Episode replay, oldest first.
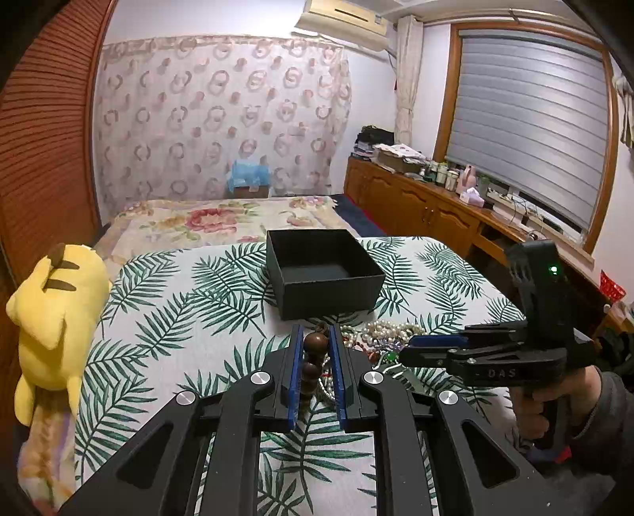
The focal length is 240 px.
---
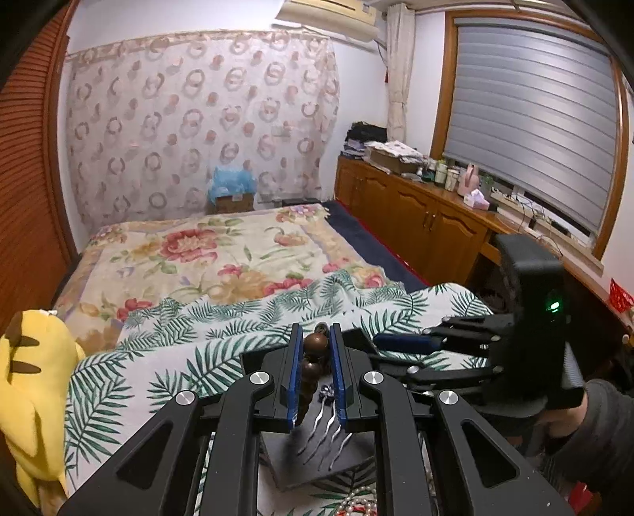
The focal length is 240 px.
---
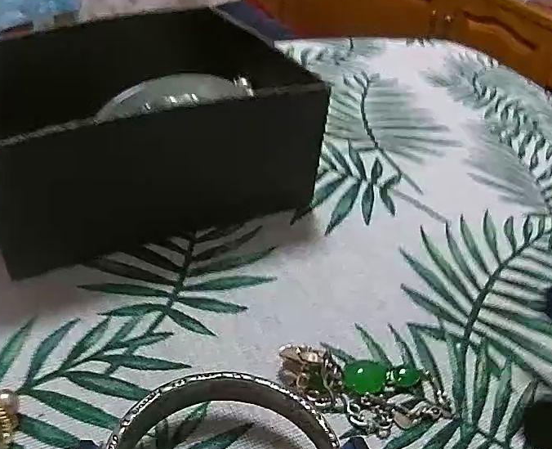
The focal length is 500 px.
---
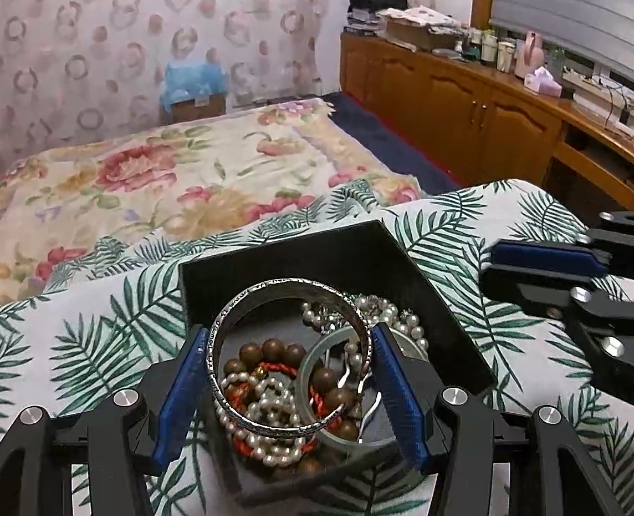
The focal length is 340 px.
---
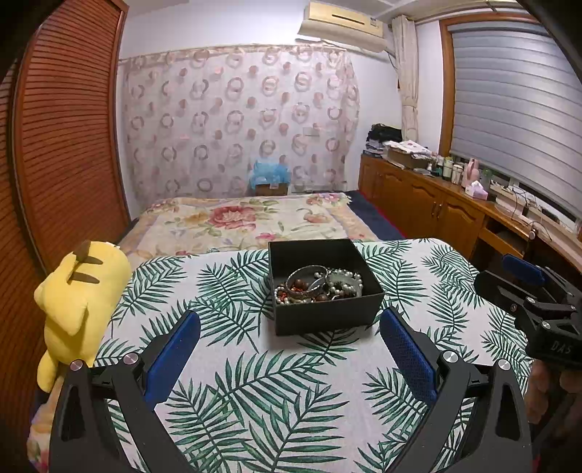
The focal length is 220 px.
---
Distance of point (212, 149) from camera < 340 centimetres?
Yes

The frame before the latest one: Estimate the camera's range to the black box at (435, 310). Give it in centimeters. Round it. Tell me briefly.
About 18 centimetres.

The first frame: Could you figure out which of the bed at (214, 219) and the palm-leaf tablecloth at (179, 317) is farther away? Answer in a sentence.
The bed is deeper.

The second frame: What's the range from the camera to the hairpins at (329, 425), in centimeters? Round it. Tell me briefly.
Roughly 20 centimetres.

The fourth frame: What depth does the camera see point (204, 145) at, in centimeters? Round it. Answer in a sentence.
It's about 105 centimetres away.

